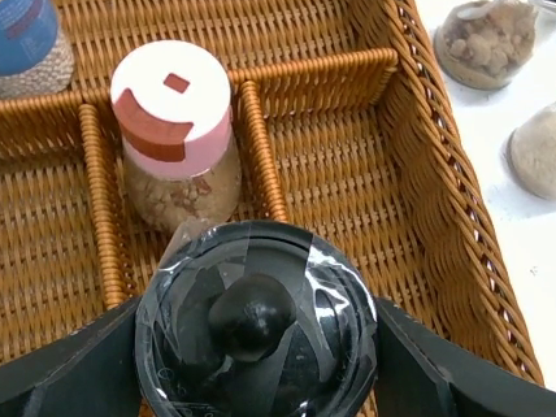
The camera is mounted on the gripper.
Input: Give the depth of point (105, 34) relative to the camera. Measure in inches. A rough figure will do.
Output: 13 inches
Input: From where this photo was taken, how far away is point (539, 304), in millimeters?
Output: 315 millimeters
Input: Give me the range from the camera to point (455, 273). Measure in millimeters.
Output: 272 millimeters
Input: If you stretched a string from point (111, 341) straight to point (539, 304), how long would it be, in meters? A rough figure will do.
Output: 0.29 meters
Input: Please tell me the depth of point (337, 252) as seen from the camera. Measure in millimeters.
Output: 128 millimeters
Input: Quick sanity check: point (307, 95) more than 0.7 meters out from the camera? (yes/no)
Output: No
